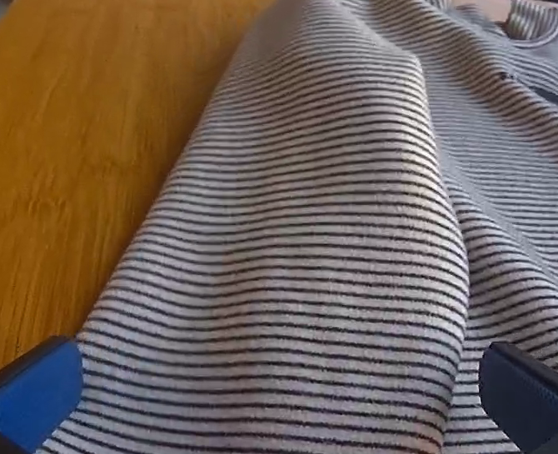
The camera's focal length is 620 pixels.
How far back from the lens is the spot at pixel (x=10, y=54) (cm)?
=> Approximately 30 centimetres
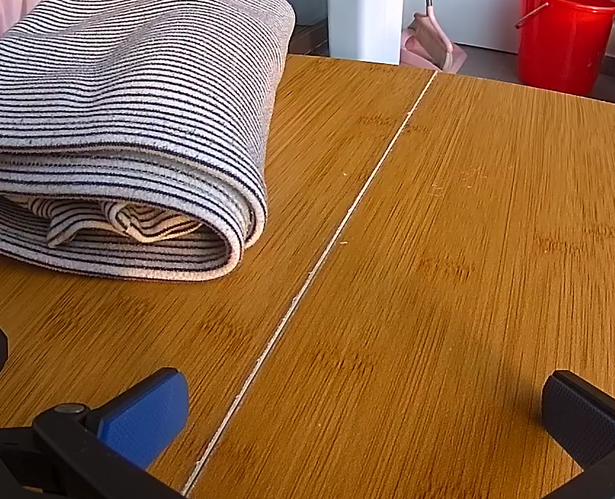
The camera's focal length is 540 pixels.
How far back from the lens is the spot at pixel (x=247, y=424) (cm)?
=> Approximately 15 centimetres
